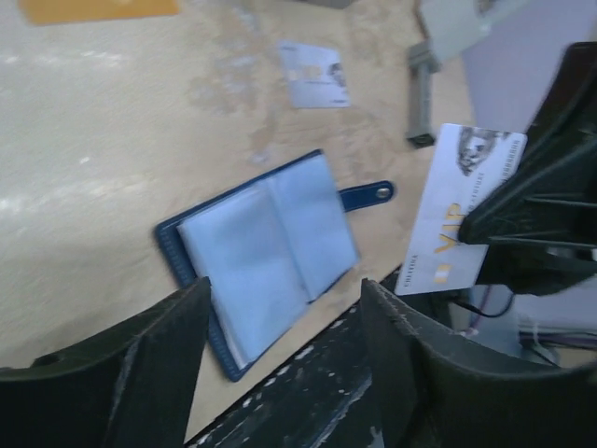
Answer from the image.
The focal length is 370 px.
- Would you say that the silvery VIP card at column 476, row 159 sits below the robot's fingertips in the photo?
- No.
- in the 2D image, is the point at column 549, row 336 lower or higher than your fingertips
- The point at column 549, row 336 is lower in the 2D image.
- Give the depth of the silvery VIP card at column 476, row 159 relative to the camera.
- Somewhere near 0.167 metres.
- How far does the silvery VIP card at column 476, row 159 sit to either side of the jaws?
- Something like 0.088 metres right.
